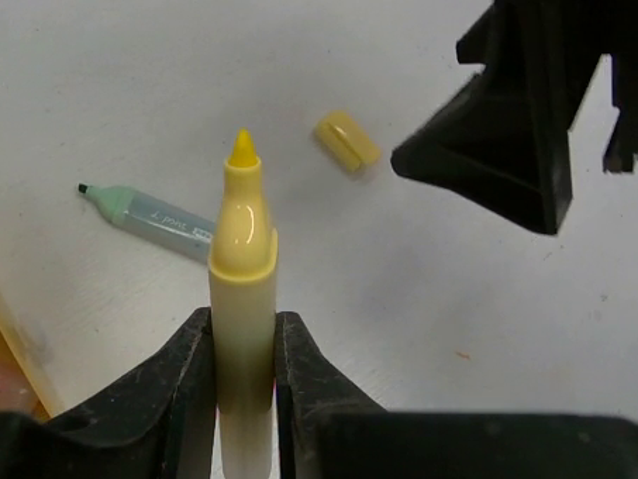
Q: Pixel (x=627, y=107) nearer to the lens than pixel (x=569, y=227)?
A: Yes
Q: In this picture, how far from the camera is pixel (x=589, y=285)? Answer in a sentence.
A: The camera depth at pixel (x=589, y=285) is 421 millimetres.
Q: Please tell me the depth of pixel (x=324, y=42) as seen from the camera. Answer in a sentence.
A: The distance between the camera and pixel (x=324, y=42) comes out to 402 millimetres.
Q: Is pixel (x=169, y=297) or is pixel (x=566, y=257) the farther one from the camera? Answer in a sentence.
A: As for pixel (x=169, y=297) and pixel (x=566, y=257), the farther away is pixel (x=566, y=257).
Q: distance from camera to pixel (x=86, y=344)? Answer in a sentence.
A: The image puts pixel (x=86, y=344) at a depth of 294 millimetres.
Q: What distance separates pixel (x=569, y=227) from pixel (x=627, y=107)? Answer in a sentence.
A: The direct distance between pixel (x=569, y=227) and pixel (x=627, y=107) works out to 253 millimetres.
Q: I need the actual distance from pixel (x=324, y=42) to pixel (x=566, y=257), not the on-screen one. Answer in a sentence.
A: distance from pixel (x=324, y=42) to pixel (x=566, y=257) is roughly 235 millimetres
